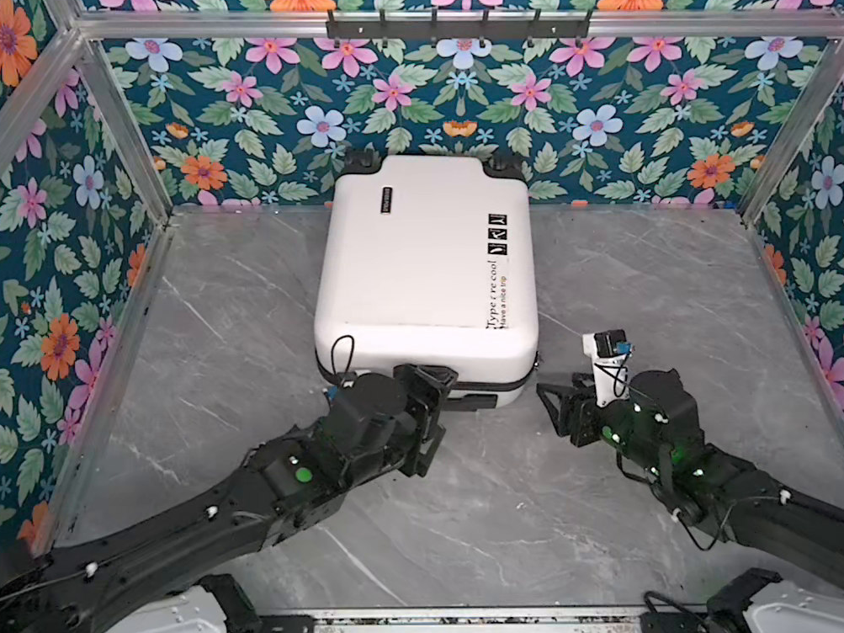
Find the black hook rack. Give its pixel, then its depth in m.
(381, 29), 0.933 m
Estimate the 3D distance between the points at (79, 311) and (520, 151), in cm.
81.3
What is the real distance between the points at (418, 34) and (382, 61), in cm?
9.9
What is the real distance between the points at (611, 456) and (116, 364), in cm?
82.2
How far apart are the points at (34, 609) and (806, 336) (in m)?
1.159
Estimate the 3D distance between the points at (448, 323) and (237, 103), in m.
0.567
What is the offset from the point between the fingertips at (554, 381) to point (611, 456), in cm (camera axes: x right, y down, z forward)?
9.4, 11.9, 4.5
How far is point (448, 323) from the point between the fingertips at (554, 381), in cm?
18.2
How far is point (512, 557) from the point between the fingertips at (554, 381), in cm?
24.0
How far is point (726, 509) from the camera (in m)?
0.596
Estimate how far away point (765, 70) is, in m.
1.027
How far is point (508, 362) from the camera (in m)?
0.822
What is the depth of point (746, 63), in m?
1.016
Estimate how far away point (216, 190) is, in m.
1.235
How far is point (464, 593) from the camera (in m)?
0.798
